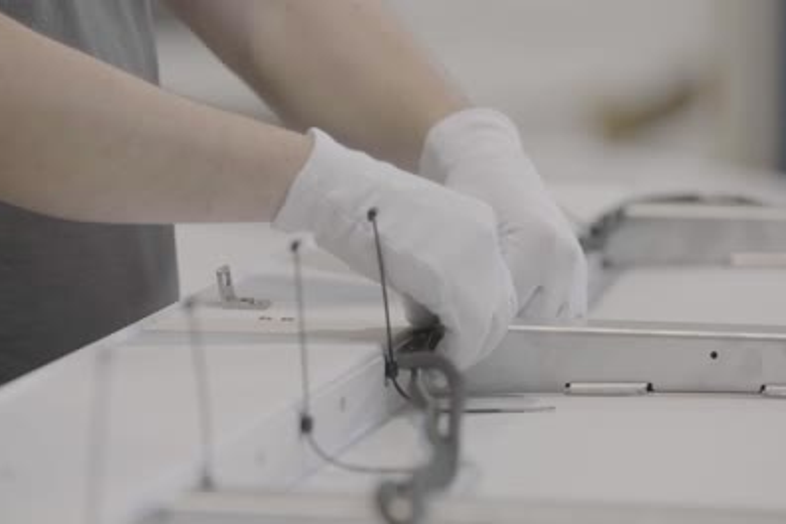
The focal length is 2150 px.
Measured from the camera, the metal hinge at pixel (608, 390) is 148cm away.
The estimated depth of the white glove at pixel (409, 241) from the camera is 147cm.
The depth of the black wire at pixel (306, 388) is 132cm.
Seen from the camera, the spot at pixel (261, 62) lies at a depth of 183cm.
